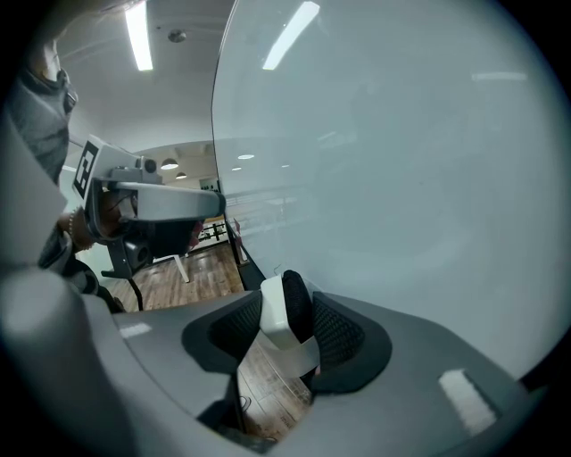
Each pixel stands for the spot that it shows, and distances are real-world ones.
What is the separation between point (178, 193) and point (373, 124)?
0.537ft

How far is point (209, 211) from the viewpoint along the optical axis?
0.406 feet

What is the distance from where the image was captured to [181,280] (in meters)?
1.631

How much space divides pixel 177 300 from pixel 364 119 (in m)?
2.117

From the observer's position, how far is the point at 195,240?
0.530 ft

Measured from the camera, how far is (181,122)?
1.843m

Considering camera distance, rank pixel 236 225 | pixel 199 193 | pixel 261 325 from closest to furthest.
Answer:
pixel 261 325 → pixel 199 193 → pixel 236 225

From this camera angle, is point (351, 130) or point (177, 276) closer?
point (351, 130)

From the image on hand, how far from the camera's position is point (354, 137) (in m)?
0.078

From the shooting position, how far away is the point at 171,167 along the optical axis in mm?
3006

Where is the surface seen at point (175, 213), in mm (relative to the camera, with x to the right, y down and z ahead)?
(-108, -13, 108)

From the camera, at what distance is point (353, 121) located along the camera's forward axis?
0.073 meters

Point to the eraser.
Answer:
(284, 315)

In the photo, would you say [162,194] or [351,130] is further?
[162,194]

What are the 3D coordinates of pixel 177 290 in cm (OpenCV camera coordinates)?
(-150.5, 87.0, 144.5)

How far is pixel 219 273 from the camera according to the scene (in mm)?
1768

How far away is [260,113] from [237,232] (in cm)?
48.8

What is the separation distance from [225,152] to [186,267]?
230.0 centimetres
